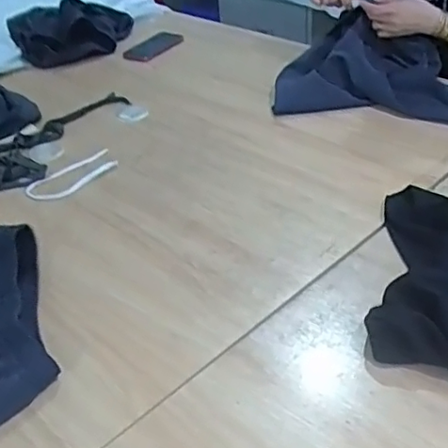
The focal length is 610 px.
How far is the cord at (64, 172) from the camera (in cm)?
103.5
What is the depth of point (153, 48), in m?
1.485
